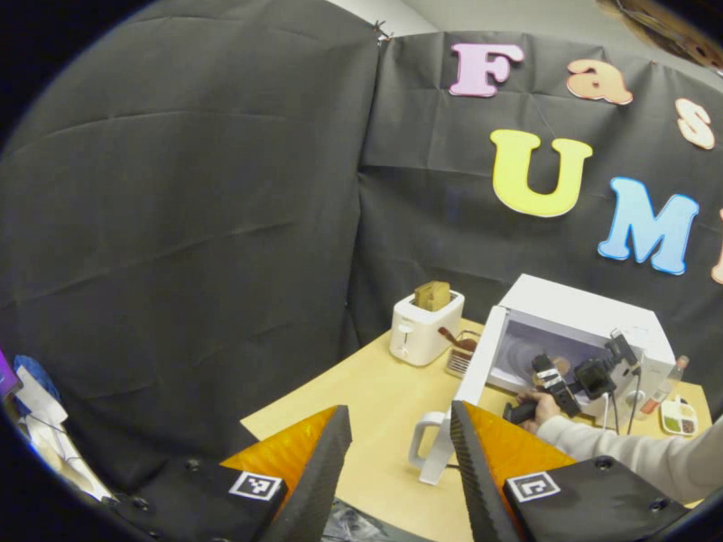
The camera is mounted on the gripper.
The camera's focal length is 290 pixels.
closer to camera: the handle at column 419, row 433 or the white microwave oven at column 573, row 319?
the handle
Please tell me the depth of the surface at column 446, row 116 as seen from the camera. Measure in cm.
91.7 cm
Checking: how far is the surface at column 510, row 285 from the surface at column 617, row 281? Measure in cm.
42.5 cm
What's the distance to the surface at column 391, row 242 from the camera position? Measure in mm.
1133 mm
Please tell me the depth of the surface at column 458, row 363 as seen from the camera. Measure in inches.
26.7 in
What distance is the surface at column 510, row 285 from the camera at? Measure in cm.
94.1 cm
